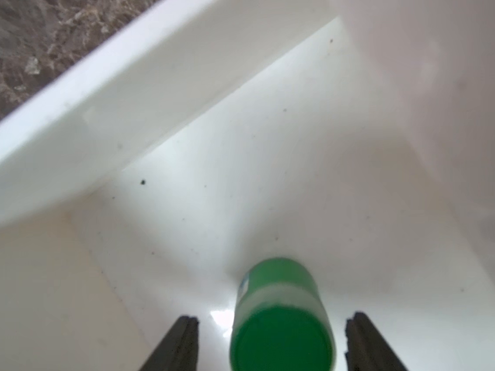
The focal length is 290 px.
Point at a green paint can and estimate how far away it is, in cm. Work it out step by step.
Pixel: (280, 355)
Edge pixels: (231, 332), (332, 332)
Span in pixels = 332 - 231 = 101 px
Real span: about 2.9 cm
Distance from the camera = focal length * real span / span in pixels = 290 * 2.9 / 101 = 8.3 cm
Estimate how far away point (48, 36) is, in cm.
12.6
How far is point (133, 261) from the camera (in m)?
0.13
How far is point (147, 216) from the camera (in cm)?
12.5
